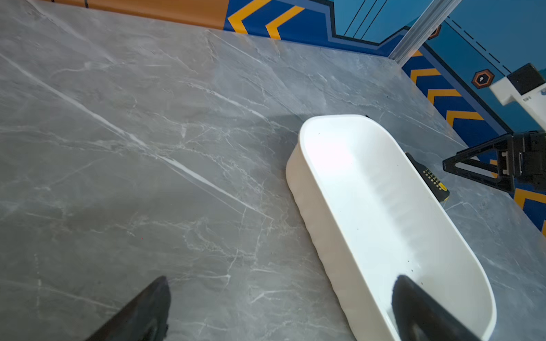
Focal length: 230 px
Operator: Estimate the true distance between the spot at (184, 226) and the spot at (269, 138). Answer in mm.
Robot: 155 mm
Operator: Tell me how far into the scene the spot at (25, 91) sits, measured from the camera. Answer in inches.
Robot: 9.2 in
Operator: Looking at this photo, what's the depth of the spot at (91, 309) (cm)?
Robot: 17.3 cm
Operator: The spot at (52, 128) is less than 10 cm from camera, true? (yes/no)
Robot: No
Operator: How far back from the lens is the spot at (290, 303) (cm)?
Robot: 22.1 cm
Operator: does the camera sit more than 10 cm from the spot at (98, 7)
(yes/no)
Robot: Yes
